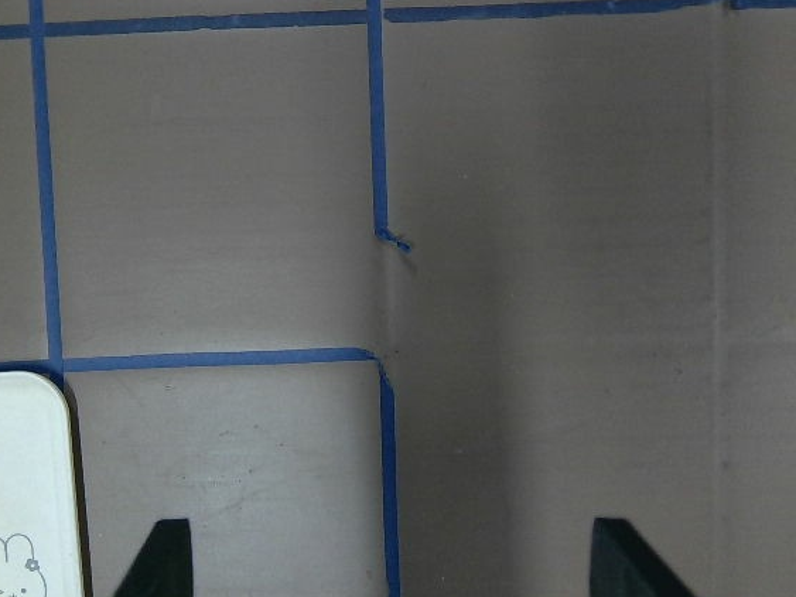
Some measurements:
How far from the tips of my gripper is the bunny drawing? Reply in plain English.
About 0.448 meters from the bunny drawing.
